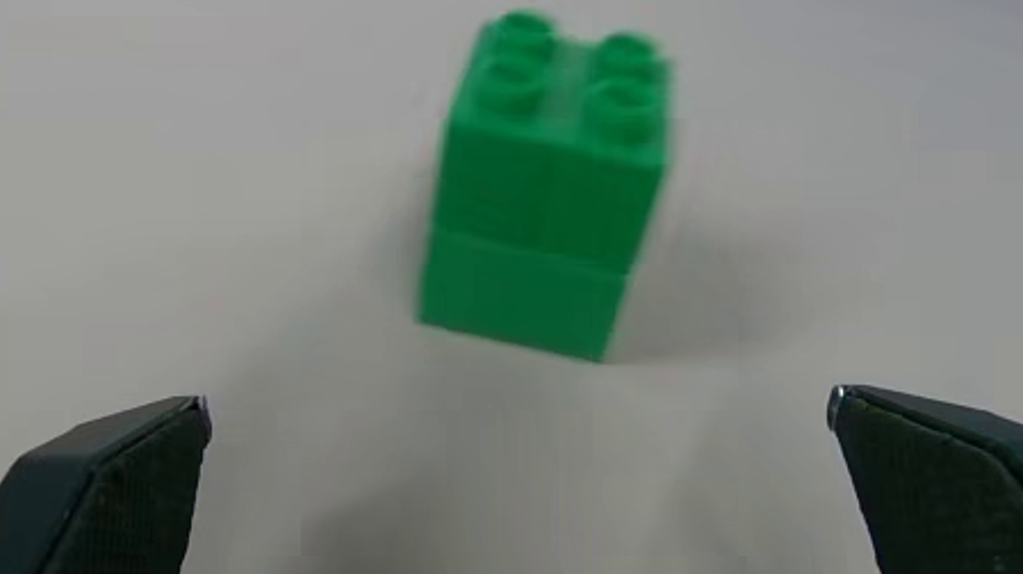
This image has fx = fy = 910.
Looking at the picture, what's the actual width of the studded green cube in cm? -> ~3.1 cm
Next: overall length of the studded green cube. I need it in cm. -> ~5.0 cm
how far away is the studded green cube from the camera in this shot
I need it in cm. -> ~13.0 cm
